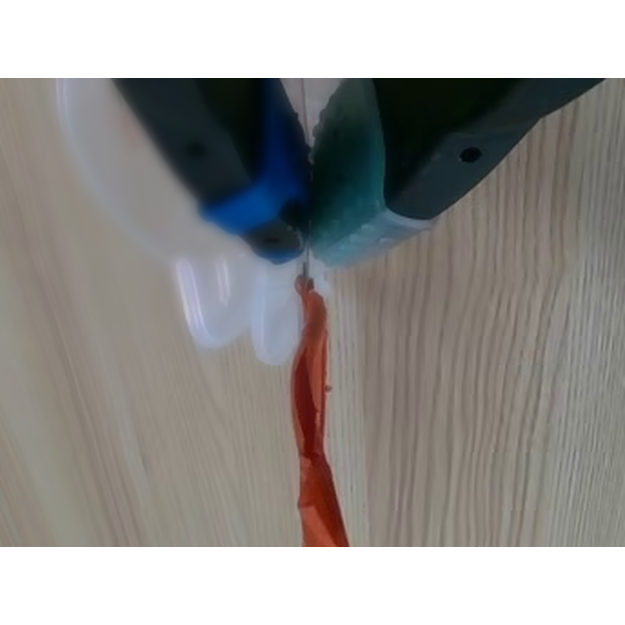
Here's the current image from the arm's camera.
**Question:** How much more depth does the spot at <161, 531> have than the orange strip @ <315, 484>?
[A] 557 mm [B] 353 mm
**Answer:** [B]

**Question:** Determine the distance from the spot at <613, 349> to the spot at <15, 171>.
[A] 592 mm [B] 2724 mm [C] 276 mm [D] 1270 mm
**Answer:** [C]

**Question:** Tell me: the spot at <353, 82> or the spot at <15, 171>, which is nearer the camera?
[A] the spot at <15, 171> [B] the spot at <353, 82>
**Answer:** [B]

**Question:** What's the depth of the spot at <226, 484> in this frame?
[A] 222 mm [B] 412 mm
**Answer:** [B]

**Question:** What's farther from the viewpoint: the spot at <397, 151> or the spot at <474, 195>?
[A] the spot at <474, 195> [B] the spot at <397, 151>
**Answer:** [A]

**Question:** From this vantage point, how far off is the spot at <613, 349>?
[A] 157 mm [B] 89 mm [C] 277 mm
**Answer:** [C]

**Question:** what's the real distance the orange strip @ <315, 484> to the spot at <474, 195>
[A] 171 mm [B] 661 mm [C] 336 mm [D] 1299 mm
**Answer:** [A]

